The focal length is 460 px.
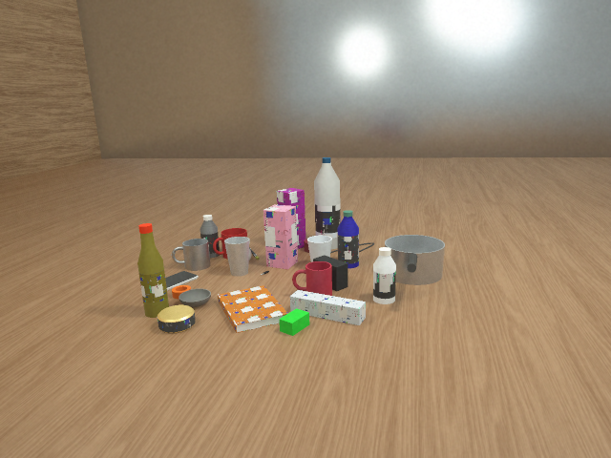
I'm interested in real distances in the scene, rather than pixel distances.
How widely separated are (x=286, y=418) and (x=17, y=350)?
651 mm

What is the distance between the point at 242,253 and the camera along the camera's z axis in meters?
1.36

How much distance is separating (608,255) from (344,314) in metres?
0.95

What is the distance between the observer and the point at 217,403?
812 millimetres

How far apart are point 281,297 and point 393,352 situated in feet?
1.25

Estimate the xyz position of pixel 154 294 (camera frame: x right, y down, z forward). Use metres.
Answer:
(-0.371, 0.160, 1.122)

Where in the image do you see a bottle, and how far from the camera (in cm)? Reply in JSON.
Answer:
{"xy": [152, 274], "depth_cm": 110.8}

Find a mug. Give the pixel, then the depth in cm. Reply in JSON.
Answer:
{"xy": [194, 254], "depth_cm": 142.2}

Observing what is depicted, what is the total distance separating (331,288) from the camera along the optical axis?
121.3 centimetres

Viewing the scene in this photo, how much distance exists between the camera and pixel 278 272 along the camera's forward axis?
4.596 ft

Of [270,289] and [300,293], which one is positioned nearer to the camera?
[300,293]

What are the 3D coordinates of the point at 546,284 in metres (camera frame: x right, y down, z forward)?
(0.655, 0.152, 1.245)

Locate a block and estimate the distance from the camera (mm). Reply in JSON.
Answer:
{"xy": [294, 322], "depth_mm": 1026}

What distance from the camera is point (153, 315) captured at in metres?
1.14

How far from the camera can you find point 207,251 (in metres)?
1.45

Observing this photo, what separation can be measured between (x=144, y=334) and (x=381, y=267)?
1.922 feet

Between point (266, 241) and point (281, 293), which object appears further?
point (266, 241)

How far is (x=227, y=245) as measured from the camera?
1353 mm

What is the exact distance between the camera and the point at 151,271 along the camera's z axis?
3.627ft
